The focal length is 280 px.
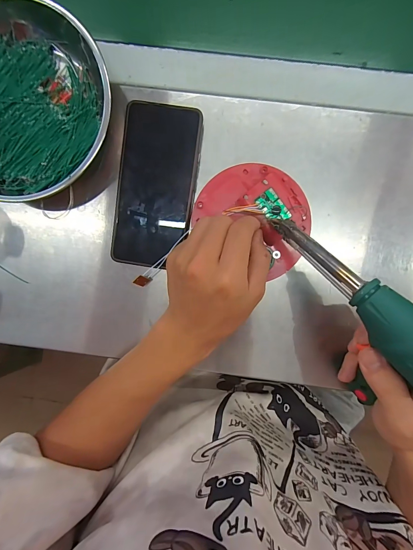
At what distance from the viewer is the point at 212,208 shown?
0.29 meters

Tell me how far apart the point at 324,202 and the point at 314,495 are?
0.925ft

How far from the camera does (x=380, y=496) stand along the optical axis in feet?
0.93

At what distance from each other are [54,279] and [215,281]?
0.667ft

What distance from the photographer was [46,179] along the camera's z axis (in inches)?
11.11

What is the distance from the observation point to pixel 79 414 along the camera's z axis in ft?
0.89

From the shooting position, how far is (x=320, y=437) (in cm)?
35.9

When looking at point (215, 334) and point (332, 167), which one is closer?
point (215, 334)

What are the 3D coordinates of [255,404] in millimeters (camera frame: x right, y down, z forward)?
(60, 159, 339)

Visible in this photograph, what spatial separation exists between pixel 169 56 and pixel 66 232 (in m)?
0.22

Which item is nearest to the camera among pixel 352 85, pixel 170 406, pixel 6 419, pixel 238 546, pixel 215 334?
pixel 238 546

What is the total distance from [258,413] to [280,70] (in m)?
0.38

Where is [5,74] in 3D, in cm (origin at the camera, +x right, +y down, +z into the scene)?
(-20.2, -20.1, 27.7)

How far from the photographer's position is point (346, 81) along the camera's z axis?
283 millimetres

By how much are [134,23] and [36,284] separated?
1.19 meters

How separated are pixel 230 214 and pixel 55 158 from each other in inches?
7.32

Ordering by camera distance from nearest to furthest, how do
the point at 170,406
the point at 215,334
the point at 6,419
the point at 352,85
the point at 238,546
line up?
the point at 238,546 < the point at 215,334 < the point at 352,85 < the point at 170,406 < the point at 6,419

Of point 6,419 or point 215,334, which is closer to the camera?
point 215,334

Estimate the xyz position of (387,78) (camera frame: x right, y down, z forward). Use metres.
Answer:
(0.184, -0.201, 0.281)

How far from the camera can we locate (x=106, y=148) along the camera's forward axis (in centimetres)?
30.1

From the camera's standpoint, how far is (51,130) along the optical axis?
279mm

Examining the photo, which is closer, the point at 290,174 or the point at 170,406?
the point at 290,174

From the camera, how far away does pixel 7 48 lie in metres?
0.28
